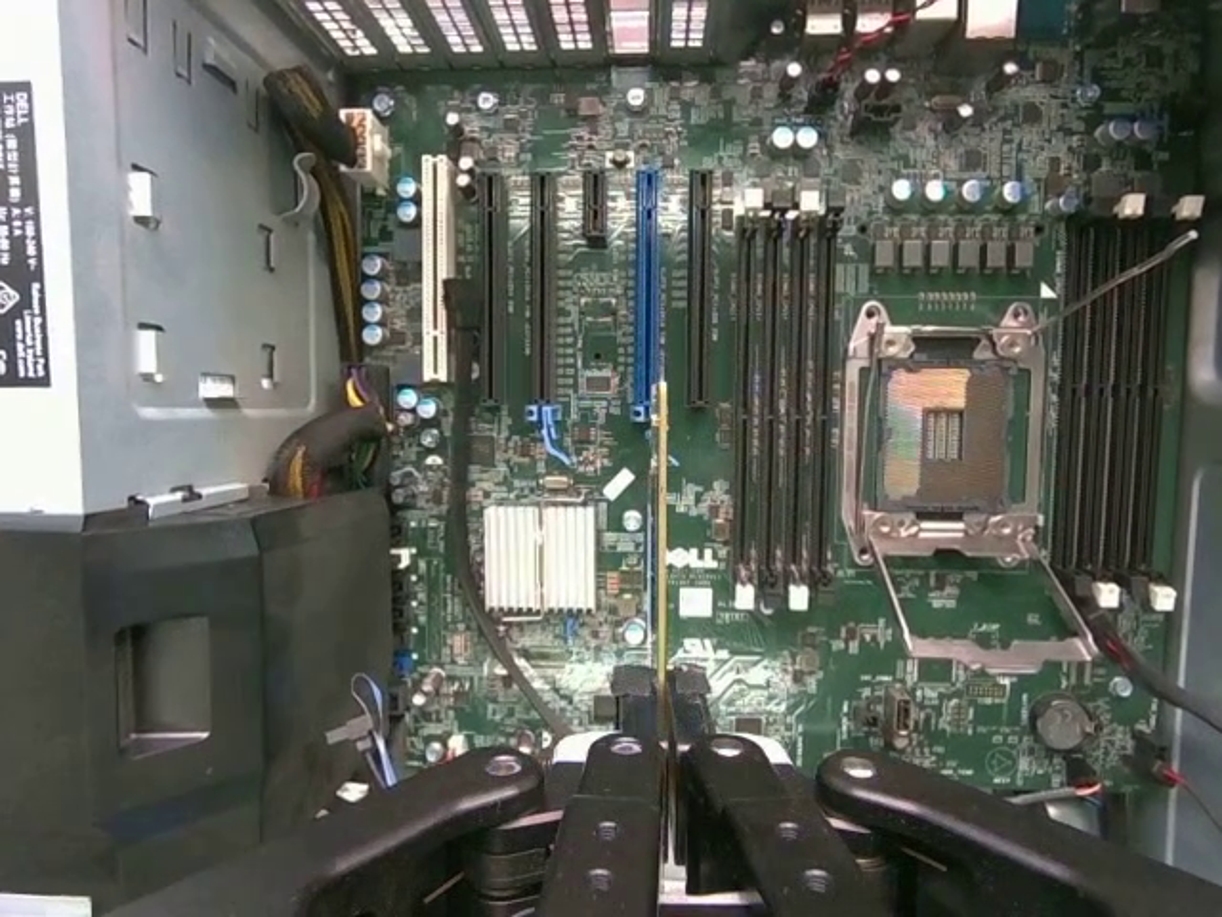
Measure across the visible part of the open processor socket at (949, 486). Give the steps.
Actual size ≈ 7.7 cm
Opposite edges: (843, 504), (1040, 471)
Size in pixels = √((1040 - 843)² + (504 - 471)²) = 200 px
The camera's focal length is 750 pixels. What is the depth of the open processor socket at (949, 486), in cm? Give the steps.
Depth = focal length · actual size / size in pixels = 750 · 7.7 / 200 = 28.9 cm
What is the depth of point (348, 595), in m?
0.247
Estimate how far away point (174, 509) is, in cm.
19.4
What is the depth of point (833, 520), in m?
0.298
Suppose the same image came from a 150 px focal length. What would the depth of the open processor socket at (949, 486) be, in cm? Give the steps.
Depth = focal length · actual size / size in pixels = 150 · 7.7 / 200 = 5.8 cm
